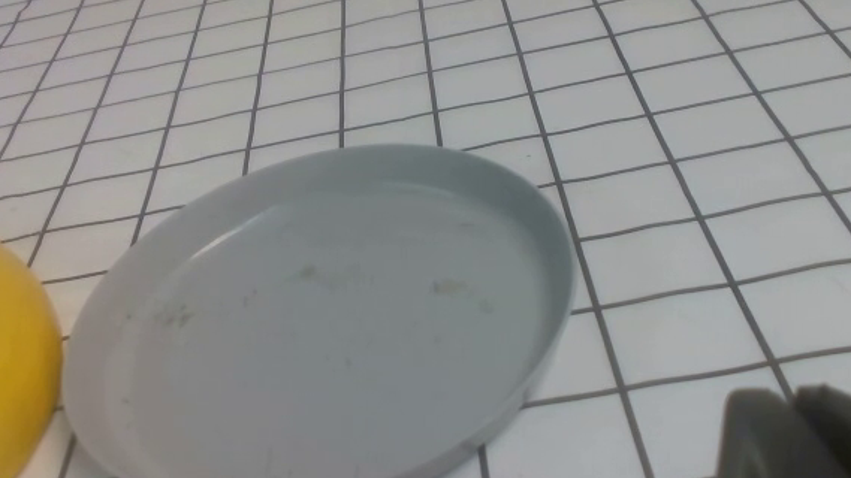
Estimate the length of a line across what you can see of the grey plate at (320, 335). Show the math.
Real size ≈ 18.5 cm
Edges: (72, 422), (570, 247)
Size in pixels = √((570 - 72)² + (422 - 247)²) = 528 px
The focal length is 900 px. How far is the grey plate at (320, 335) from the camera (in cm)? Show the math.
Distance = focal length · real size / size in pixels = 900 · 18.5 / 528 = 31.5 cm
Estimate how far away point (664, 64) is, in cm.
44.9
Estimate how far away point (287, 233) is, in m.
0.394
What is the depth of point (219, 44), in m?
0.570
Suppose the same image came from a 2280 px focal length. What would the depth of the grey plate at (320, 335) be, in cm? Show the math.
Distance = focal length · real size / size in pixels = 2280 · 18.5 / 528 = 79.9 cm
